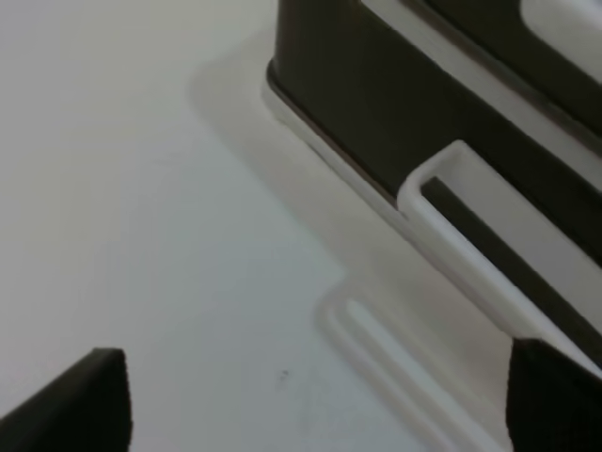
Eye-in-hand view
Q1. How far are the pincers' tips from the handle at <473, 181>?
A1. 12.0 centimetres

